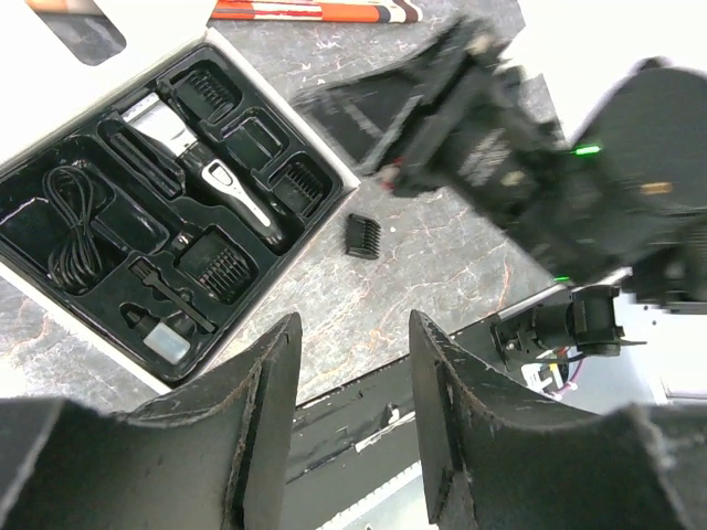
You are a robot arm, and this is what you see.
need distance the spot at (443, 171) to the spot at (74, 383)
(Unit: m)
Roughly 0.33 metres in a straight line.

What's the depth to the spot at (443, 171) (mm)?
Around 242 millimetres.

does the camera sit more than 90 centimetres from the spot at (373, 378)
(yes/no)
No.

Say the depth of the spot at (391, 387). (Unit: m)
The camera is 0.50 metres from the spot at (391, 387).

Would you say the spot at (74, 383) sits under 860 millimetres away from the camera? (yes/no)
Yes.

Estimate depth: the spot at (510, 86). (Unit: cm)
About 24 centimetres from the camera.

